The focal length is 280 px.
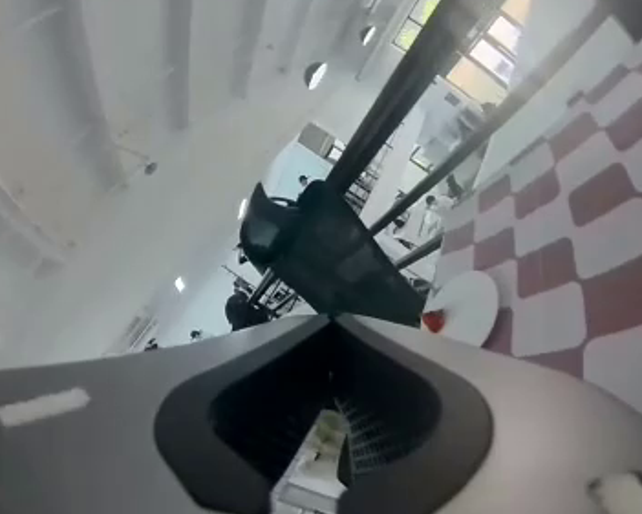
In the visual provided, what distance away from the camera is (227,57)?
3.810 m

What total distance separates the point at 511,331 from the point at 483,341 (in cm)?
4.3

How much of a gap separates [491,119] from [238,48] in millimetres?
5013

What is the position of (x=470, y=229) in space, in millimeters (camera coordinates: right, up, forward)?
(291, 43, 500)

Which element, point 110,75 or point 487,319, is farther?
point 110,75

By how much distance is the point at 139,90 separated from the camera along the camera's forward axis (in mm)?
2827

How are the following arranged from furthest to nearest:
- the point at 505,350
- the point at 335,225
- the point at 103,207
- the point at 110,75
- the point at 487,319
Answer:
the point at 103,207 → the point at 110,75 → the point at 335,225 → the point at 487,319 → the point at 505,350

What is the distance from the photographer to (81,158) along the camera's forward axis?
2.691 metres

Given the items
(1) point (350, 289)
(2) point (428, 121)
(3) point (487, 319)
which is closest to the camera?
(3) point (487, 319)

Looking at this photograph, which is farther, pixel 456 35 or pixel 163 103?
pixel 163 103

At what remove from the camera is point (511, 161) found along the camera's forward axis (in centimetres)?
45.7

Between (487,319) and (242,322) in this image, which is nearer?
(487,319)

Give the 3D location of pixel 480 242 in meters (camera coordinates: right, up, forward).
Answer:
(0.280, 0.016, 0.453)

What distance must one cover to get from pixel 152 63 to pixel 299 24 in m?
2.936

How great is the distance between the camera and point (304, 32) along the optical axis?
422.8cm

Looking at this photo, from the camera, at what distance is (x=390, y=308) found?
827 millimetres

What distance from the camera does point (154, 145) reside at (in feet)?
11.698

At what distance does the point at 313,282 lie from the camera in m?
0.978

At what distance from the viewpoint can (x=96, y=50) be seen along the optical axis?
71.67 inches

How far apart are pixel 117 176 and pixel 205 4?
107.46 inches

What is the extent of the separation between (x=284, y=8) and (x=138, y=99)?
9.565 feet

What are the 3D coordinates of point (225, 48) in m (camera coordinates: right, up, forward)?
(-1.637, 3.303, 3.586)

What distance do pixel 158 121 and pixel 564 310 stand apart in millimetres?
4712
